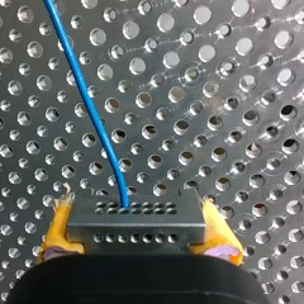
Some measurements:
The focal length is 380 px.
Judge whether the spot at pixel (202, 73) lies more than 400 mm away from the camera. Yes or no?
no
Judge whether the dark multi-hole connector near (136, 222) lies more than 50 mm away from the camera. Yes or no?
yes
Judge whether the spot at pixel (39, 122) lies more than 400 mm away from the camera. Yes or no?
no
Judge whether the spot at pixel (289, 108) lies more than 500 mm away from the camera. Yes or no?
no
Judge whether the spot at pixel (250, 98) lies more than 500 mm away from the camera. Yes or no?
no
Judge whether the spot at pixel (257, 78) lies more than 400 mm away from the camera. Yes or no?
no
